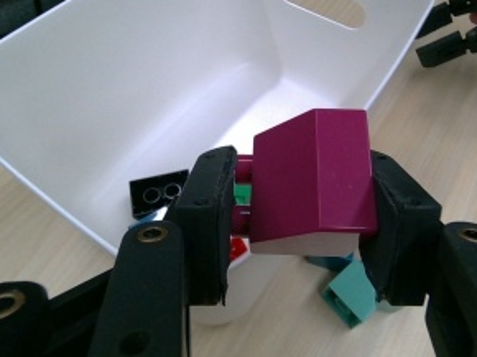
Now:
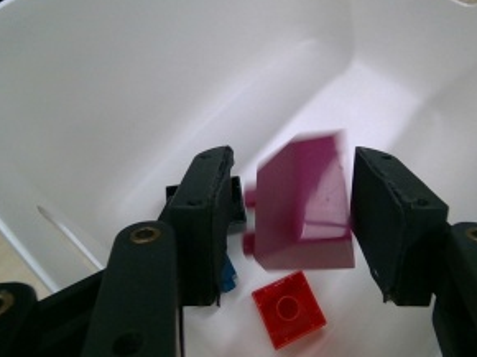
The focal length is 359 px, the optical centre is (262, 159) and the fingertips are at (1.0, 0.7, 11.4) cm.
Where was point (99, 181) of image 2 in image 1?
[75, 178]
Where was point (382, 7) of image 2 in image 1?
[296, 34]
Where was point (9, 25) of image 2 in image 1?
[8, 54]
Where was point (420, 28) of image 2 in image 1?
[325, 48]
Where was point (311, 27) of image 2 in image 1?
[246, 51]
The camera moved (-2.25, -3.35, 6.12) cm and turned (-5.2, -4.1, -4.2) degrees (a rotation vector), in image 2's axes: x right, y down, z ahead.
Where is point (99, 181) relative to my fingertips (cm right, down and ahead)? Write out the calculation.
In image 1: (75, 178)
Lens distortion: small
With the camera's turn undone = (75, 178) rotated by (5.2, 4.1, 4.2) degrees = (107, 133)
Parallax in y = 133 - 181 = -48 px
Pixels from centre = 133 - 159 = -26 px
Depth = (focal length * move down - pixels from centre * move ahead) / parallax = (359 * (-3.35) - (-26) * 6.12) / (-48) = (-1202.65 - (-159.12)) / (-48) = -1043.53 / (-48) = 21.7 cm
Right of the camera ~ -10.0 cm
Down from the camera ~ 1.3 cm
From the fingertips = (right, down, depth) - fingertips = (-10.0, 1.3, 21.7) - (1.0, 0.7, 11.4) = (-11.0, 0.6, 10.3) cm
Between the fingers? no
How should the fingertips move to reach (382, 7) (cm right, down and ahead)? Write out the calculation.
In image 1: (296, 34)
Lens distortion: small
With the camera's turn undone = (296, 34) rotated by (5.2, 4.1, 4.2) degrees = (335, -1)
Parallax in x = 335 - 382 = -47 px
Pixels from centre = 335 - 262 = 73 px
Depth = (focal length * move right - pixels from centre * move ahead) / parallax = (359 * (-2.25) - 73 * 6.12) / (-47) = (-807.75 - 446.76) / (-47) = -1254.51 / (-47) = 26.7 cm
Right of the camera ~ 9.0 cm
Down from the camera ~ -11.5 cm
From the fingertips = (right, down, depth) - fingertips = (9.0, -11.5, 26.7) - (1.0, 0.7, 11.4) = (8.0, -12.2, 15.3) cm
Between the fingers? no
